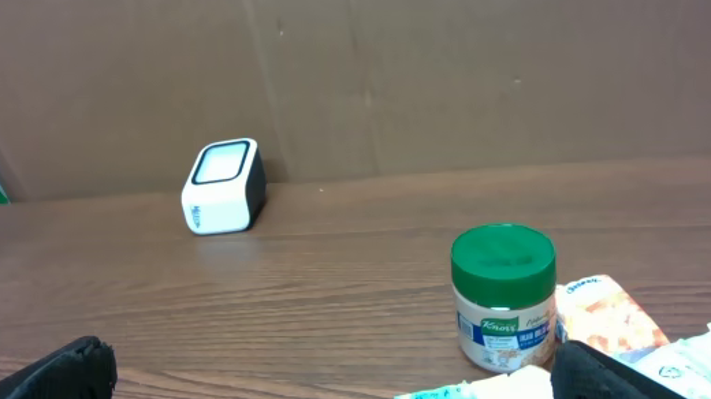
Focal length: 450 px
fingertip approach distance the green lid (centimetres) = 17.3
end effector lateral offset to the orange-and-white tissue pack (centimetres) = 17.5 to the right
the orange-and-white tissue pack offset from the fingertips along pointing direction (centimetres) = 16.2
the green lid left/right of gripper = right
